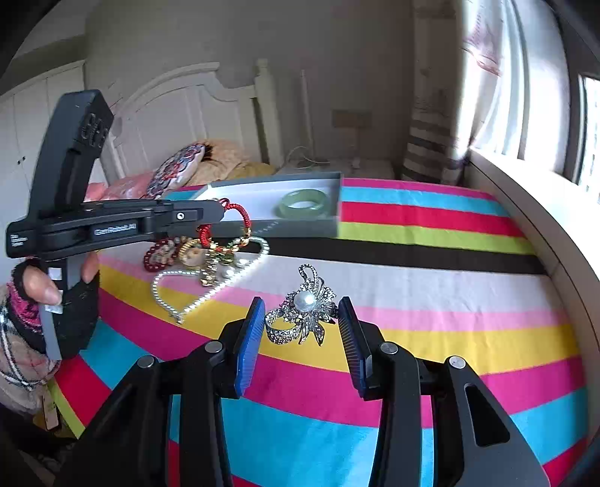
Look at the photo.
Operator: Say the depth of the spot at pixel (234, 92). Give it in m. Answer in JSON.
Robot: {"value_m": 0.948}
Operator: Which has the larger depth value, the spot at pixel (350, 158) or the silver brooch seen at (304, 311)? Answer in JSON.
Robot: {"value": "spot at pixel (350, 158)"}
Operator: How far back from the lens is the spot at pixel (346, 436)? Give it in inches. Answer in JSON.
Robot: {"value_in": 4.7}
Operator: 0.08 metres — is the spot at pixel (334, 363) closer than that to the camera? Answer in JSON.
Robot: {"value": false}
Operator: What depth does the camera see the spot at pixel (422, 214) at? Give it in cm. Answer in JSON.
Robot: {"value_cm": 33.0}
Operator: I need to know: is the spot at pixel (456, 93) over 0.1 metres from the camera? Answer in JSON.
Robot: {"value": true}
